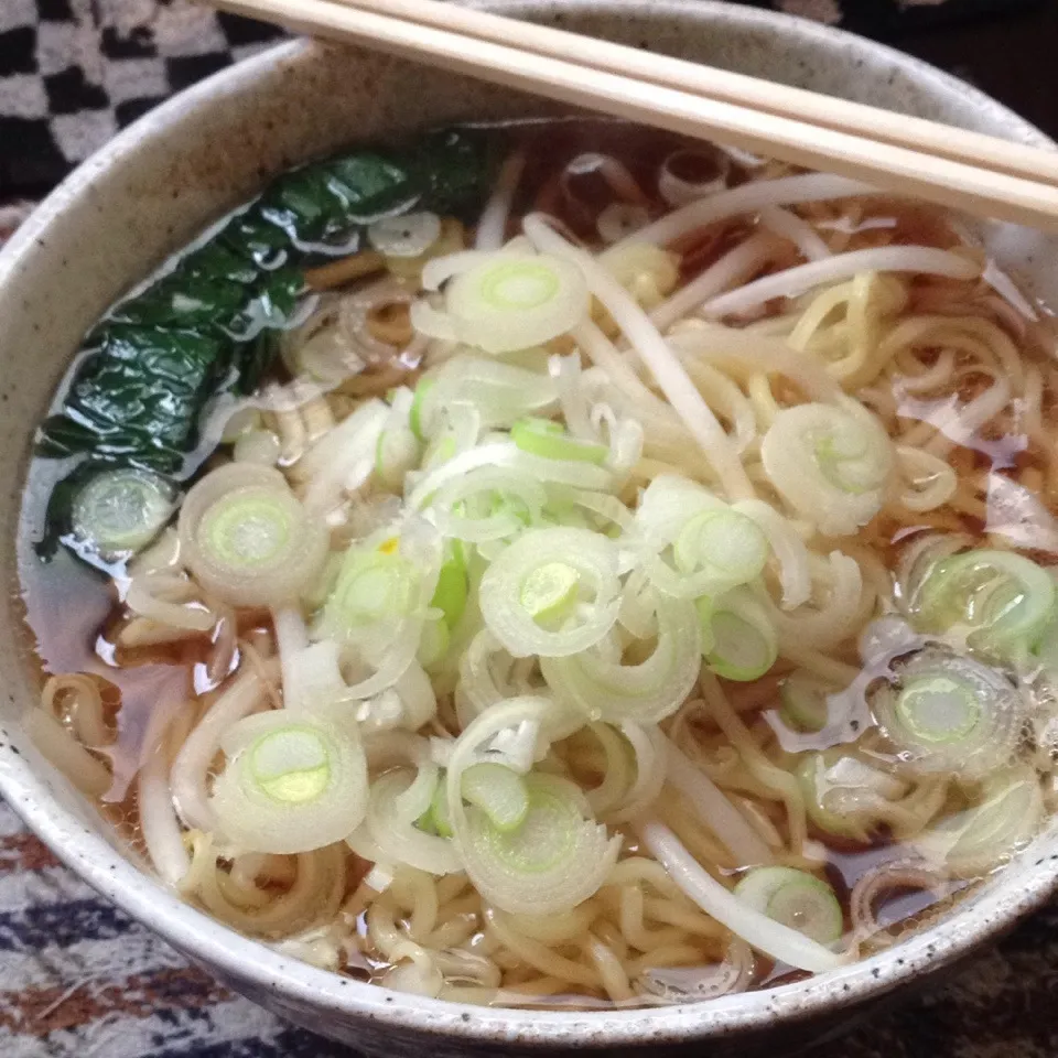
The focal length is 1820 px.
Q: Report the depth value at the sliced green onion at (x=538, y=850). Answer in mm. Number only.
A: 244
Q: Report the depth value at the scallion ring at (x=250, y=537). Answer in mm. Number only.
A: 270
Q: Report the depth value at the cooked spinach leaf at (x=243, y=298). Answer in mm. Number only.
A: 304
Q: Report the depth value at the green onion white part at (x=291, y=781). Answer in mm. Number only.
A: 246
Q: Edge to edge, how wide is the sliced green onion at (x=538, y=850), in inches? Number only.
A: 0.8
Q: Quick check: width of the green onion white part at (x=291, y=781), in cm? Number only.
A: 2.2
